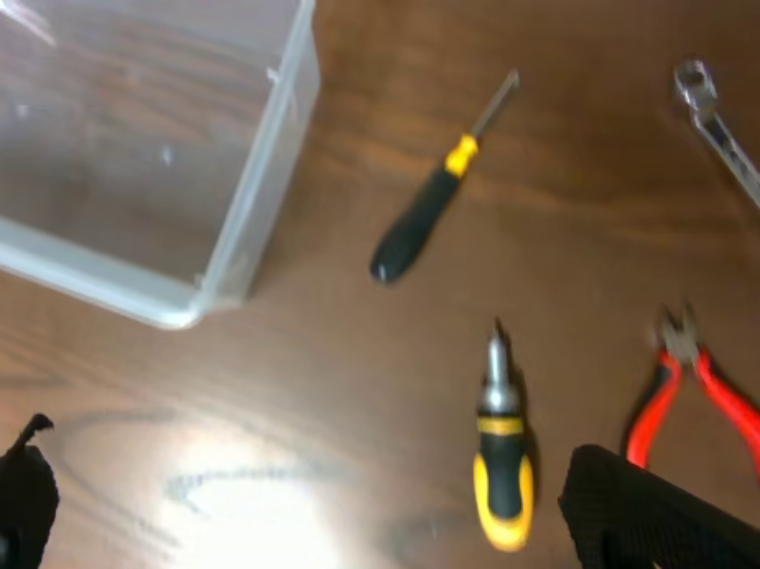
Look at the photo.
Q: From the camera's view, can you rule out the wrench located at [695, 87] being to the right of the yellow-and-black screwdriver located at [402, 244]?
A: no
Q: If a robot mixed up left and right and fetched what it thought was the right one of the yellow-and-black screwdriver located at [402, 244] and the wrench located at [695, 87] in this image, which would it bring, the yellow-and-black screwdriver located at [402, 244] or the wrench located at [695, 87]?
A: the yellow-and-black screwdriver
